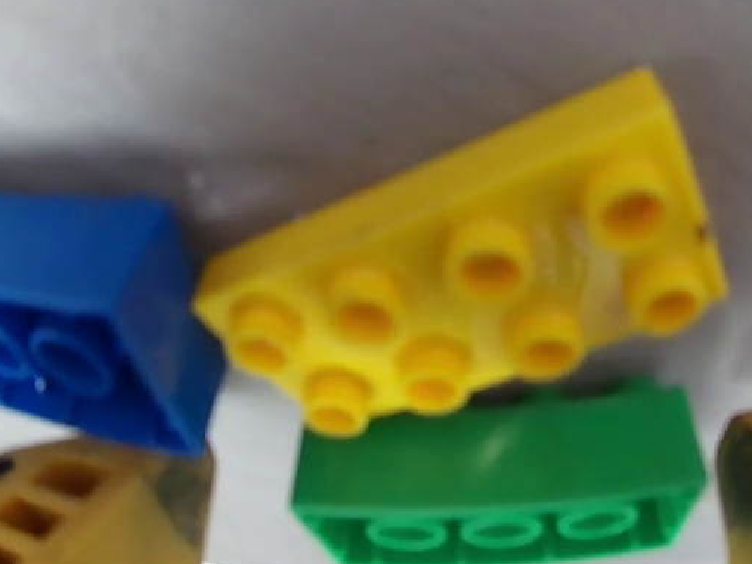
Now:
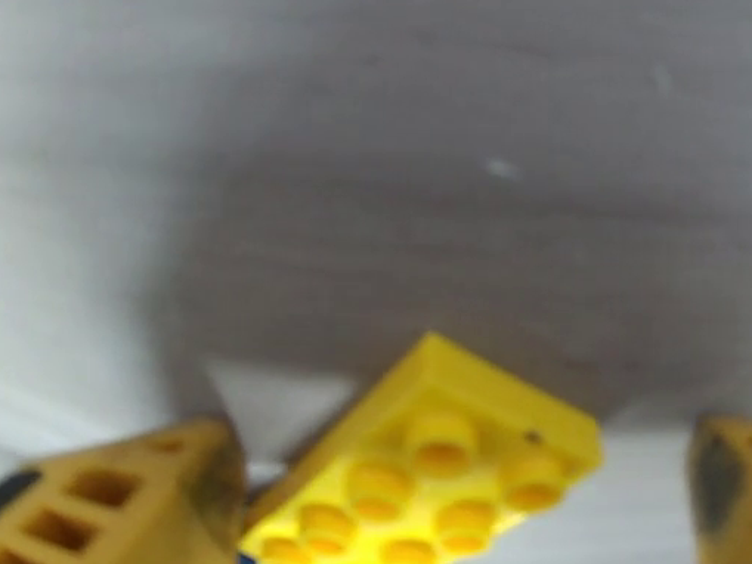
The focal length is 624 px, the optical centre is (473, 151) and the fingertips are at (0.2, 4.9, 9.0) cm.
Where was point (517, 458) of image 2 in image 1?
[669, 254]
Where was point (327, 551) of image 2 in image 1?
[334, 336]
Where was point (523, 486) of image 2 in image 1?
[660, 293]
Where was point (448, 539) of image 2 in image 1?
[516, 347]
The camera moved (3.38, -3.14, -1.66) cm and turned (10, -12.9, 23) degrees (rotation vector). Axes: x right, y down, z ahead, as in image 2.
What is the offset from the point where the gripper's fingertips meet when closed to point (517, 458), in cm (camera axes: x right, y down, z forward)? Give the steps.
Match in image 1: (669, 254)
Lens distortion: small
With the camera's turn undone = (669, 254) rotated by (-10, 12.9, -23) degrees = (899, 256)
Parallax in x = 899 - 517 = 382 px
Pixels from centre = 899 - 473 = 426 px
Depth = (focal length * move right - pixels from centre * move ahead) / parallax = (624 * 3.38 - 426 * (-1.66)) / 382 = (2109.12 - (-707.16)) / 382 = 2816.28 / 382 = 7.4 cm
Right of the camera ~ 0.6 cm
Down from the camera ~ 4.0 cm
Offset = (right, down, depth) - fingertips = (0.6, 4.0, 7.4) - (0.2, 4.9, 9.0) = (0.4, -0.9, -1.6) cm
Would the fingertips close on that exact spot? maybe
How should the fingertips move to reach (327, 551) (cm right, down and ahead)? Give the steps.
Match in image 1: (334, 336)
Lens distortion: too large to triangulate
Depth by eye ~ 8.2 cm
Right of the camera ~ -2.4 cm
Down from the camera ~ 6.5 cm
Offset = (right, down, depth) - fingertips = (-2.4, 6.5, 8.2) - (0.2, 4.9, 9.0) = (-2.6, 1.6, -0.8) cm
Would the fingertips close on that exact spot? maybe
